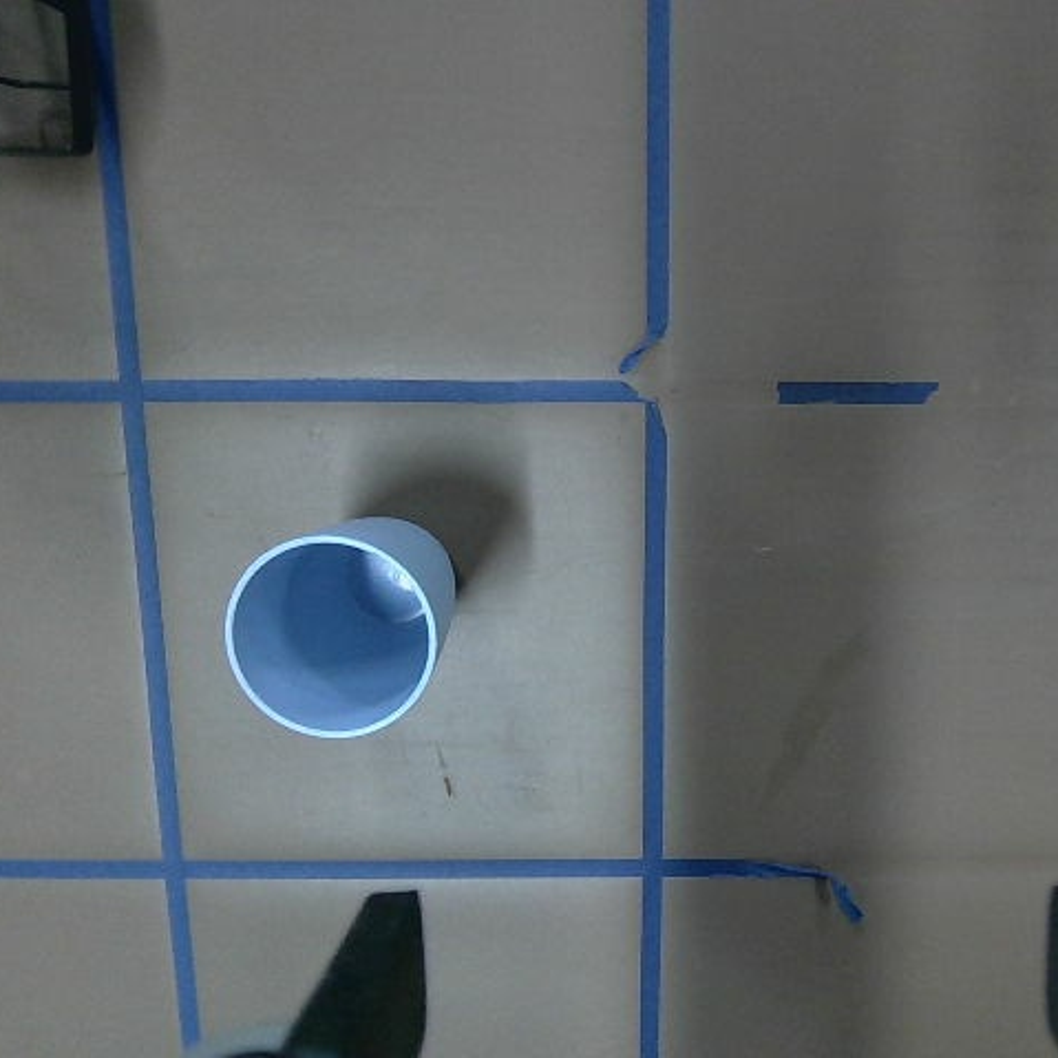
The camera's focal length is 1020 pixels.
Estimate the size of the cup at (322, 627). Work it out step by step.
Real span ≈ 8.1 cm
Endpoints: (226, 627), (447, 627)
Apparent span = 447 − 226 = 221 px
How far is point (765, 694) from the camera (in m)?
0.497
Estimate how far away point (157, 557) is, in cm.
47.9
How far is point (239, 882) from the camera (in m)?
0.511
